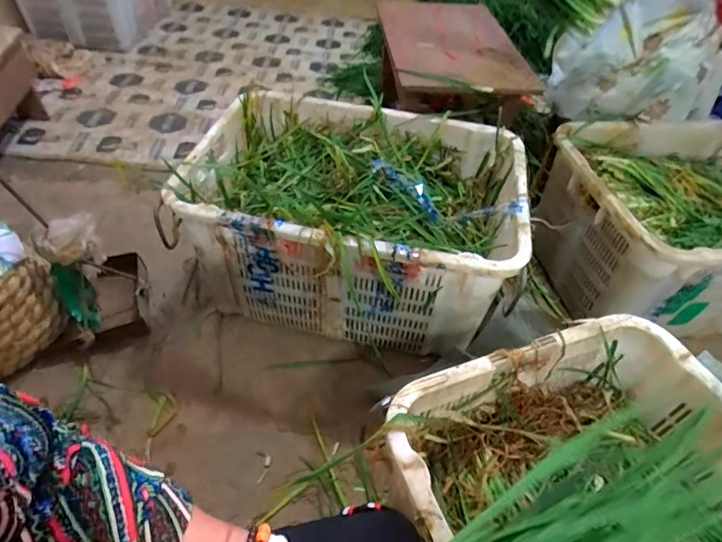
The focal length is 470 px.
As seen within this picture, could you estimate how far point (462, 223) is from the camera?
3.592 feet

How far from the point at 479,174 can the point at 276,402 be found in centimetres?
73.3

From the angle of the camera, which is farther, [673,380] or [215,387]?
[215,387]

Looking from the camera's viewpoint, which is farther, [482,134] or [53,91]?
[53,91]

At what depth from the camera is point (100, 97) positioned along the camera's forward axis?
2.106 meters

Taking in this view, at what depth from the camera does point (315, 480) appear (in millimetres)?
892

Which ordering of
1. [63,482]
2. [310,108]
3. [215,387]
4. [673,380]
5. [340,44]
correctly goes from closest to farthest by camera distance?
[63,482], [673,380], [215,387], [310,108], [340,44]

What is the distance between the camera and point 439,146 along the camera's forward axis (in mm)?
1170

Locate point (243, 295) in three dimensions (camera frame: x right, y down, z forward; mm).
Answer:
(-271, 56, 1083)

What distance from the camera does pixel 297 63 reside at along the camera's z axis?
243.3 centimetres

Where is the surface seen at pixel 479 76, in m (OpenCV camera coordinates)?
(0.341, -0.559, 1.356)

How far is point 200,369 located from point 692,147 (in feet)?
4.677

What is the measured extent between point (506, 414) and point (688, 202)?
703mm

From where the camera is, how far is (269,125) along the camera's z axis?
1.266 m

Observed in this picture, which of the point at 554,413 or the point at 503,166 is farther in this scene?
the point at 503,166

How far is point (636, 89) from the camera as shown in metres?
1.240

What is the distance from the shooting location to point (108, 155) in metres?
1.691

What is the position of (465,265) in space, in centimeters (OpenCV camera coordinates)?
(17.9, -0.9, 81.1)

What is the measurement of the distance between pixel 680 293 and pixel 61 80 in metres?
2.481

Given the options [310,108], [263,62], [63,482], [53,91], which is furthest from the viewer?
[263,62]

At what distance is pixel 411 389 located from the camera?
2.028 feet

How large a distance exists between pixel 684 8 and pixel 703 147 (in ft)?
1.278

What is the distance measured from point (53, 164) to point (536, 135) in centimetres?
163.4
